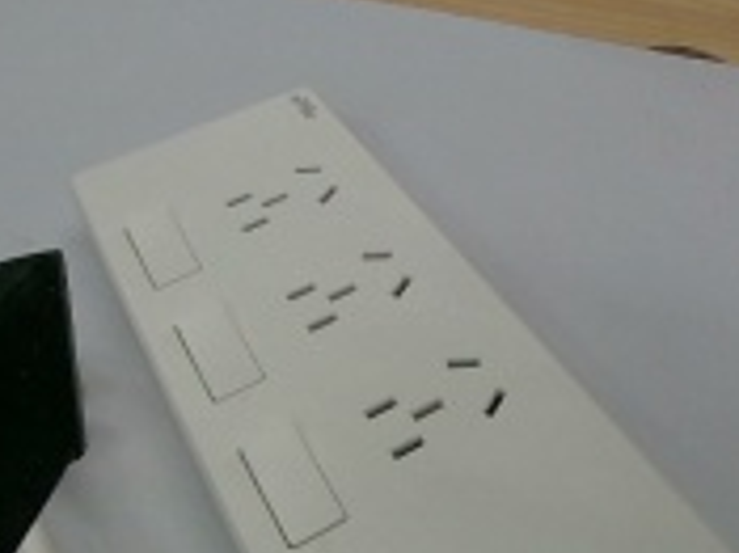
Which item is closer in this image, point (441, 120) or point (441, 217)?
point (441, 217)

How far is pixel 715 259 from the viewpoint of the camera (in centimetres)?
27.2

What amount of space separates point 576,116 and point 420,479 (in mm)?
171

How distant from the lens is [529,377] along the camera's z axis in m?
0.219

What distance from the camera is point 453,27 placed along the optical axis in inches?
14.65

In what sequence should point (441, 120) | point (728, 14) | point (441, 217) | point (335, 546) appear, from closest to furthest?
1. point (335, 546)
2. point (441, 217)
3. point (441, 120)
4. point (728, 14)

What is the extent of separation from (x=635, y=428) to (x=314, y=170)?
11.9cm

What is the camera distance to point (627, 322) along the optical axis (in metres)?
0.259

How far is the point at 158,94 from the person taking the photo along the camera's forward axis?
1.179 ft

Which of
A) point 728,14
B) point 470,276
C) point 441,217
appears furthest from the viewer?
point 728,14

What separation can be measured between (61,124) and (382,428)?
0.674 ft

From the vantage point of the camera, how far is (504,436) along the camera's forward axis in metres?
0.209

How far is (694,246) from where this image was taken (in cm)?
27.6

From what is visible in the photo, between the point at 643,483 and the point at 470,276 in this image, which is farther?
the point at 470,276

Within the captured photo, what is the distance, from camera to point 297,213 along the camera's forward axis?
0.267 meters

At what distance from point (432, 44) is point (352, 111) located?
0.052 m

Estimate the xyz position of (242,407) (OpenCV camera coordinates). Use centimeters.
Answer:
(-3.0, 3.1, 22.2)

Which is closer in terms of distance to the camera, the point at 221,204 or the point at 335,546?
the point at 335,546

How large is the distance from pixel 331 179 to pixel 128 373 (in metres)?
0.081

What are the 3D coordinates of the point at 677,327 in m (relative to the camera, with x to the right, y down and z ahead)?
(0.087, 0.014, 0.256)

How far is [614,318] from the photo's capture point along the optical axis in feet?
0.857

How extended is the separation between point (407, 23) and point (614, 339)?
183mm

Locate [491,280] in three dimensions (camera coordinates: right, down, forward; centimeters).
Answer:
(3.7, 0.1, 27.6)
